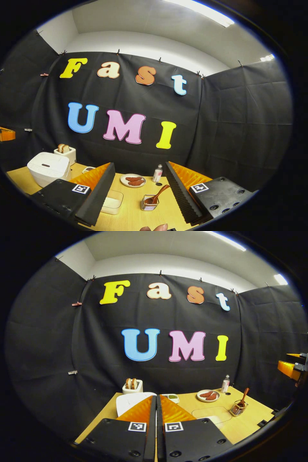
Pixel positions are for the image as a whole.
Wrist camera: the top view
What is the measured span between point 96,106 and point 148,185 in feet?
2.98

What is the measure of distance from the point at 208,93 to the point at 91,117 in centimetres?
145.2

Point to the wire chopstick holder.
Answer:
(149, 203)

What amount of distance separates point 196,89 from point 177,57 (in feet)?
2.25

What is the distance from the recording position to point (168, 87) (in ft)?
3.77

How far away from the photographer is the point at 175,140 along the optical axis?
3.428ft

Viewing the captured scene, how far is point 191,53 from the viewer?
1644 millimetres

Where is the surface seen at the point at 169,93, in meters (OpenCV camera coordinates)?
(0.176, -0.283, 1.128)

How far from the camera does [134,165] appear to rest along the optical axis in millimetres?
872

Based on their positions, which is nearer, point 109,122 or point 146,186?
point 146,186

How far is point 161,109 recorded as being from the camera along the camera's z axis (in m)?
1.05

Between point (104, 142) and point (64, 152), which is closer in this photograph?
point (64, 152)

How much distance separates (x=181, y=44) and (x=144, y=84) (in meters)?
1.65

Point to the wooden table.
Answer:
(133, 220)

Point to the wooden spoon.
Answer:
[159, 193]

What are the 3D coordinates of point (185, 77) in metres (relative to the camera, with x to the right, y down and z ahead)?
(0.450, -0.599, 1.300)

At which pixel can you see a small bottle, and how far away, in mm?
(157, 173), 675 mm

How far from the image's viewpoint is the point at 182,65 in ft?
4.63

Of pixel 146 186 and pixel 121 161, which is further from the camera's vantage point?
pixel 121 161

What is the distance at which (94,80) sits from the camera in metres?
0.86

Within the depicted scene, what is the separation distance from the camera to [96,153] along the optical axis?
795 millimetres
